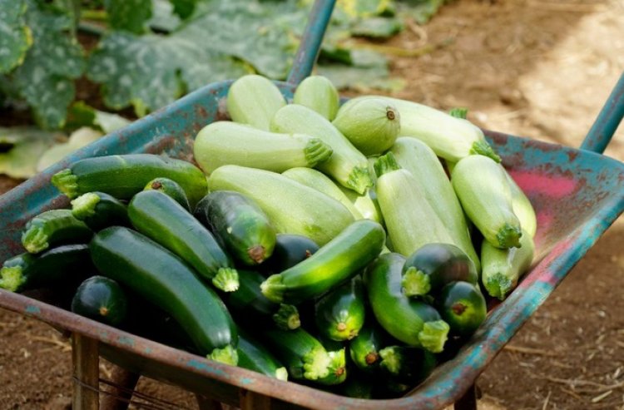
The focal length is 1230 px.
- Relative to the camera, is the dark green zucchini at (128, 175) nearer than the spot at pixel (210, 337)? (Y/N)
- N
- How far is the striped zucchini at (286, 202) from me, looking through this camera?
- The distance from the camera to the striped zucchini at (286, 202) comes out to 1.47 meters.
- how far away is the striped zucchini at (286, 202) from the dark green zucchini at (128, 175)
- The striped zucchini at (286, 202) lies at a distance from the dark green zucchini at (128, 175) of about 0.19 meters.
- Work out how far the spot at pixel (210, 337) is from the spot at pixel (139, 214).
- distance from the spot at pixel (210, 337) to the spot at pixel (139, 214) is roughly 0.18 meters
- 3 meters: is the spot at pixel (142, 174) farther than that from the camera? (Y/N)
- N
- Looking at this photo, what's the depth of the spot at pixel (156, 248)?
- In camera coordinates, the spot at pixel (156, 248) has a depth of 1.34 meters.
